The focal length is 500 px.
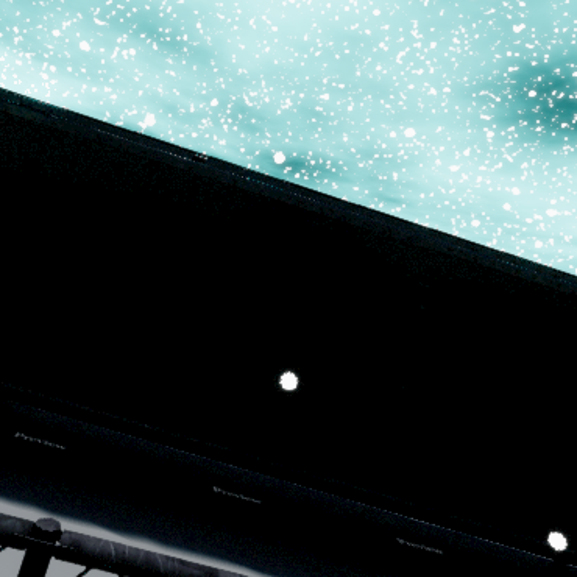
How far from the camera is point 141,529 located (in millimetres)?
5140

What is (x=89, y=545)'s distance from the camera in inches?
33.7

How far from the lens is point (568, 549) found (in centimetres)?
602

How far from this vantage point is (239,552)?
17.9 ft

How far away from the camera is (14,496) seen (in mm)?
4797

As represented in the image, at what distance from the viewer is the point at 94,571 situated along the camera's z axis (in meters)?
4.26

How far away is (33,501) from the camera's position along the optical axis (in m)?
4.86

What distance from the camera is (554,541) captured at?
17.6ft
